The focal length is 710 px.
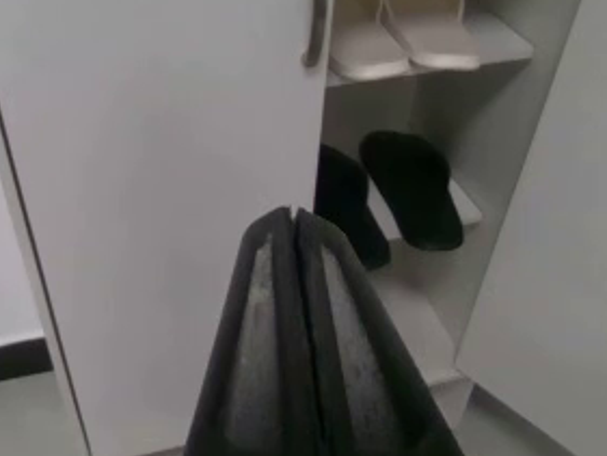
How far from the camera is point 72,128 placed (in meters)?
0.42

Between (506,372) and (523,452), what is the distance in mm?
199

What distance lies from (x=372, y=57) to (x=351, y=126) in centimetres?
26.5

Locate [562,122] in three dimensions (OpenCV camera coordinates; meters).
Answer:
(0.203, -0.083, 0.588)

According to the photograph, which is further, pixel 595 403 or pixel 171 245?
pixel 595 403

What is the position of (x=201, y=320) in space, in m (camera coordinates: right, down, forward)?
(-0.086, 0.078, 0.589)

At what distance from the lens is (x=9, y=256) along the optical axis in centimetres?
77.5

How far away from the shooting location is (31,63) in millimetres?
389

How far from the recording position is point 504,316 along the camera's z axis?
722mm

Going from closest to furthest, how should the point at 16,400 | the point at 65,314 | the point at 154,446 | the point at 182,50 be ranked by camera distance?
the point at 182,50 → the point at 65,314 → the point at 154,446 → the point at 16,400

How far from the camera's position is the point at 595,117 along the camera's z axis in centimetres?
56.8

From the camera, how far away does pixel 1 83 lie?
0.39 m

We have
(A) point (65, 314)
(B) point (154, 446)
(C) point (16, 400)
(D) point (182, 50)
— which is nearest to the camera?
(D) point (182, 50)

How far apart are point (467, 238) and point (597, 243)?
165 mm

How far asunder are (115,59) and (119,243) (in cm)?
14.3

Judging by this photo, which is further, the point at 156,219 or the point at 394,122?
the point at 394,122

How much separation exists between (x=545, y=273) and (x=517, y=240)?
38mm

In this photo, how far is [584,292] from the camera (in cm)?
64.2

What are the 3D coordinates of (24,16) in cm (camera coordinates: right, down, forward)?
(-14.9, -11.3, 37.1)

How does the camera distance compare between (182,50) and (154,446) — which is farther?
(154,446)

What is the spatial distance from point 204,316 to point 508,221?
0.29 metres

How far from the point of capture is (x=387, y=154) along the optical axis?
780 mm

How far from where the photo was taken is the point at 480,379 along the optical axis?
0.79 m
